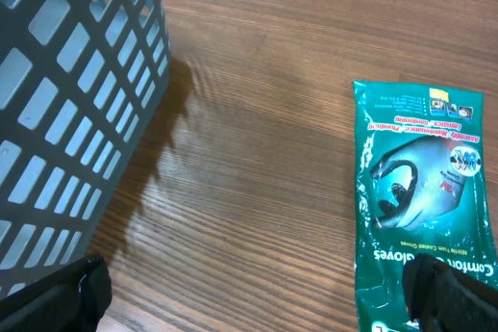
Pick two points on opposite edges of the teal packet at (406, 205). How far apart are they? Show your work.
Physical span ~ 12.4 cm
Endpoints: (357, 206), (486, 205)
Span in pixels = sqrt((486 - 357)**2 + (206 - 205)**2) = 129 px
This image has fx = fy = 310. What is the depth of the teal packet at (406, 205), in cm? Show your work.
Depth = focal length * physical span / span in pixels = 310 * 12.4 / 129 = 29.8 cm
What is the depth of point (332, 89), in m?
0.354
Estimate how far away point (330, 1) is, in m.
0.397
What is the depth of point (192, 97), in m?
0.347
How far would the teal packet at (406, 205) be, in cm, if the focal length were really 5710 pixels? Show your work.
Depth = focal length * physical span / span in pixels = 5710 * 12.4 / 129 = 548.9 cm
